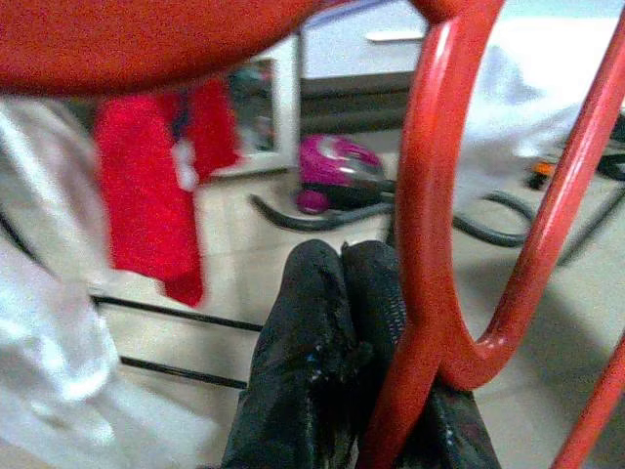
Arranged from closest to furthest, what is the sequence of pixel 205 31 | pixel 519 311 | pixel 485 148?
pixel 205 31
pixel 519 311
pixel 485 148

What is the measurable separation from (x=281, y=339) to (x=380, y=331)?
1.6cm

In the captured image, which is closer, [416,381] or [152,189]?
[416,381]

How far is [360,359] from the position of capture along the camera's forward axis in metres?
0.059

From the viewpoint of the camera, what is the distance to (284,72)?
102.1 cm

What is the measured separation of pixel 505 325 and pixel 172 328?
0.914 metres

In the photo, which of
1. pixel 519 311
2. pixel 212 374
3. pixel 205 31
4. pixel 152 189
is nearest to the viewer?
pixel 205 31

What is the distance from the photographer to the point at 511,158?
43.0 centimetres

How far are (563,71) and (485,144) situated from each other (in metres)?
0.098

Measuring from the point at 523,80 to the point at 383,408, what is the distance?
43.8 cm

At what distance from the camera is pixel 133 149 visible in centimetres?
28.8

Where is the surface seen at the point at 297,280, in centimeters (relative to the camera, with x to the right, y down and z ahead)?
(-0.3, 0.9, 7.2)

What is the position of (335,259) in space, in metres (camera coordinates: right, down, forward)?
(0.005, 0.006, 0.080)

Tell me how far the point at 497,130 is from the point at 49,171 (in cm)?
47.1

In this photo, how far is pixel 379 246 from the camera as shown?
8.2cm

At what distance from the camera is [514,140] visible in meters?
0.415

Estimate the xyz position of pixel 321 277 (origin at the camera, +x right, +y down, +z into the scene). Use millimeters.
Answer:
(2, 8, 71)

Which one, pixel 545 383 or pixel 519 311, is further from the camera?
pixel 545 383

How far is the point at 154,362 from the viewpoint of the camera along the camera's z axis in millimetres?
818

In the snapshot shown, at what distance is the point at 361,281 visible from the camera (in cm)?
7.3

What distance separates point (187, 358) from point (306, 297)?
0.854 meters

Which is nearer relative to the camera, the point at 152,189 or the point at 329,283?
the point at 329,283

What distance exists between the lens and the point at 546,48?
0.395 m
